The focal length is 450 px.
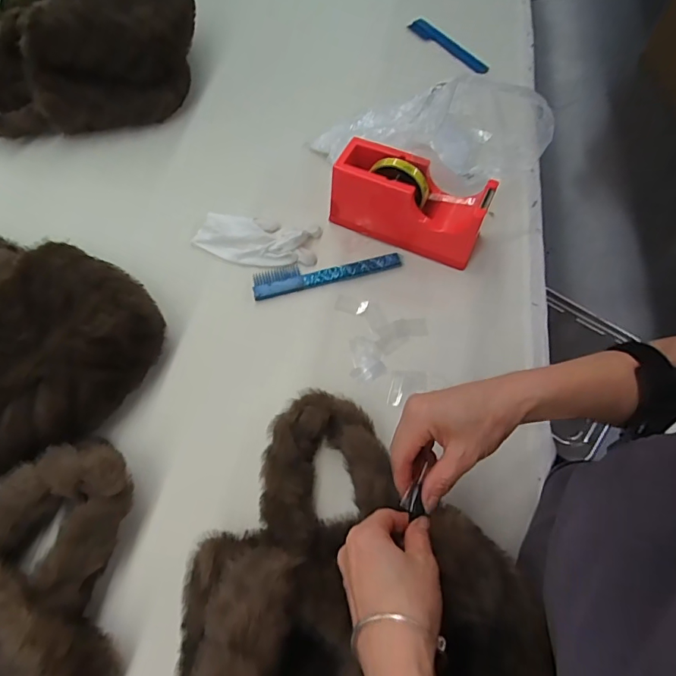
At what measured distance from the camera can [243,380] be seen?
562mm

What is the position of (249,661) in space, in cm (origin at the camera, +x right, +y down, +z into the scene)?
(-5.7, 20.3, 29.5)

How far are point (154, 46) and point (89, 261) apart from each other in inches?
13.90

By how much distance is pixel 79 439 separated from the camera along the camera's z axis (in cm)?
47.0

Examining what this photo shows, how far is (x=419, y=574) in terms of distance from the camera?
0.306 metres

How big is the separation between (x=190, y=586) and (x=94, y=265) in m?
0.382

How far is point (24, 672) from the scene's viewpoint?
36.4cm

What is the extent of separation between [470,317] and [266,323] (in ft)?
0.854

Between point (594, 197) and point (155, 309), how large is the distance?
180.6 cm

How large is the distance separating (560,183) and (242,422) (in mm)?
1752

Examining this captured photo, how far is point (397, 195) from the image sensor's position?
0.554 meters

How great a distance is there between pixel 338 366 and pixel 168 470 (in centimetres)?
23.3

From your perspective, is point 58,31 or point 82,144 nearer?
point 58,31

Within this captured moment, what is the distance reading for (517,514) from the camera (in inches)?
19.54

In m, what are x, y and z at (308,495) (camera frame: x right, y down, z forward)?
(-0.031, 0.157, 0.462)

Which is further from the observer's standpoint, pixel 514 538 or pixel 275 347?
pixel 275 347

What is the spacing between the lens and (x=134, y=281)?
54.6 cm

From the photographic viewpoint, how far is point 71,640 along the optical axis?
0.379m

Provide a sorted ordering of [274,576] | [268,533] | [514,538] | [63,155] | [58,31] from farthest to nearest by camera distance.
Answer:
[63,155]
[58,31]
[514,538]
[268,533]
[274,576]

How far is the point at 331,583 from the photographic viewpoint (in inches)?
14.69

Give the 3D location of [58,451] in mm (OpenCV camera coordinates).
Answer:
(-279, 112, 438)

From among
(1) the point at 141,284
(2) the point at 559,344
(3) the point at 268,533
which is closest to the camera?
(3) the point at 268,533
